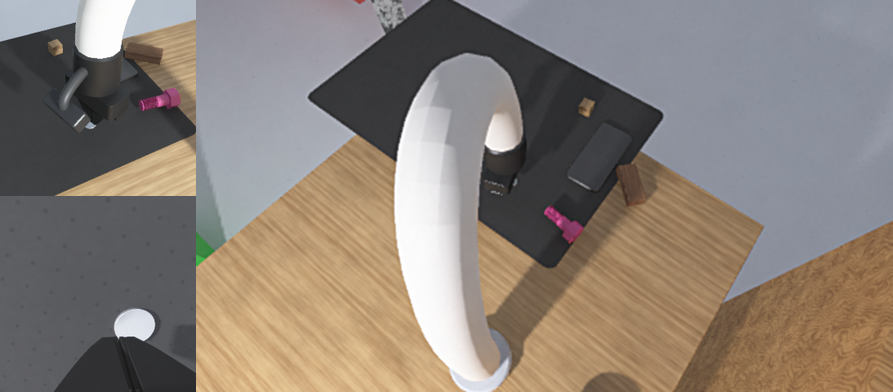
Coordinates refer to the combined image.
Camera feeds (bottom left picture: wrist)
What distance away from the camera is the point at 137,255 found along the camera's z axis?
10.5 cm

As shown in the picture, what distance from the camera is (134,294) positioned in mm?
113

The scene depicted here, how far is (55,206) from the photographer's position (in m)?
0.09

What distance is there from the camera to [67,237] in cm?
9.8

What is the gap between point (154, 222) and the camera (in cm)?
10.0

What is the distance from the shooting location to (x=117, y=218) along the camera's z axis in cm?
9.7

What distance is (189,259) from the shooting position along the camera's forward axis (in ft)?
0.36

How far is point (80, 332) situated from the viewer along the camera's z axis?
119mm

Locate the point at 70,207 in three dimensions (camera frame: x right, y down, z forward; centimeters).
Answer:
(-1.1, -3.6, 9.3)
